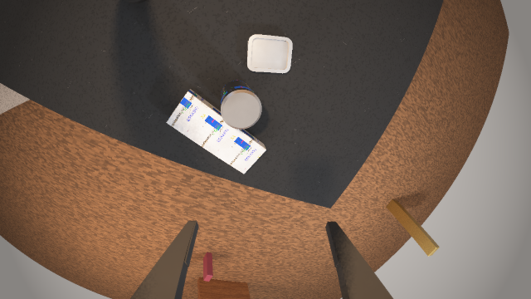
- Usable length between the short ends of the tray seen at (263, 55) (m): 0.077
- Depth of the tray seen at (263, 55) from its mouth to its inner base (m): 0.008
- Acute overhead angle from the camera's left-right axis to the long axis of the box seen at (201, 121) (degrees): 43
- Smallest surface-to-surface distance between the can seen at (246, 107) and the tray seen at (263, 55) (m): 0.028
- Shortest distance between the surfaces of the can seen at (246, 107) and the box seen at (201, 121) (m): 0.016
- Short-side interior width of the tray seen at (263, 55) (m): 0.062
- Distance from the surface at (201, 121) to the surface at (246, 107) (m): 0.132
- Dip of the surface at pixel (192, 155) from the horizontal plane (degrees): 0
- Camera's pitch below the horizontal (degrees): 60
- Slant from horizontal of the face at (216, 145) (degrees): 0
